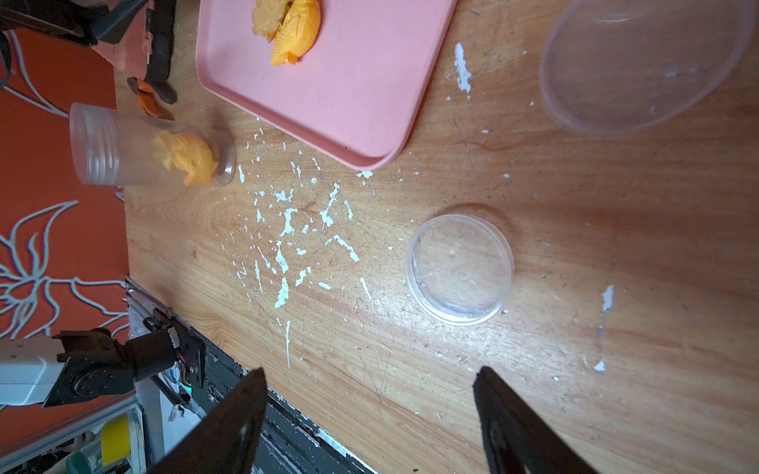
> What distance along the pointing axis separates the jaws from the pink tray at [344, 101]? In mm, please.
Around 169mm.
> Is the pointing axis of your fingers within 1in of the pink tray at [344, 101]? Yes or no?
No.
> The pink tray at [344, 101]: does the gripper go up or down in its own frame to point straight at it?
Up.
